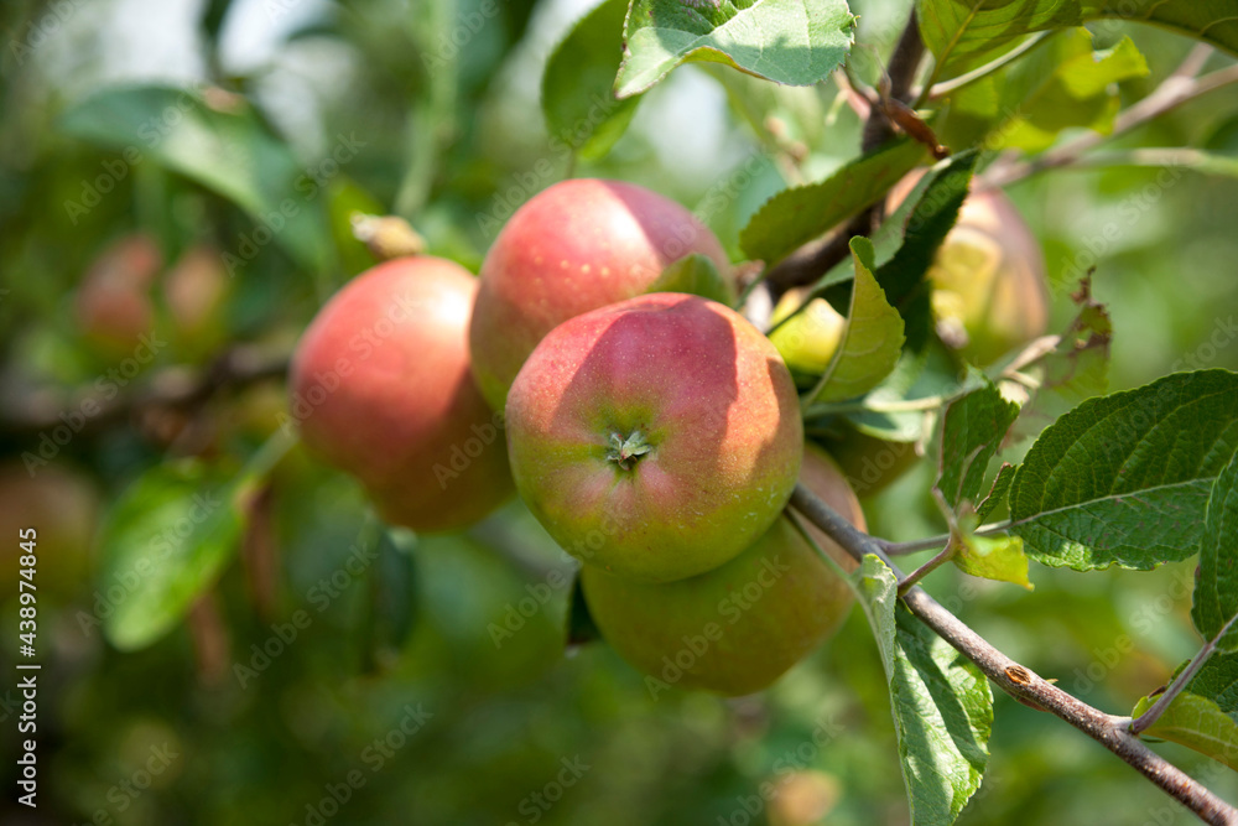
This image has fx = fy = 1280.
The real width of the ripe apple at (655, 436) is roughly 6.1 cm.
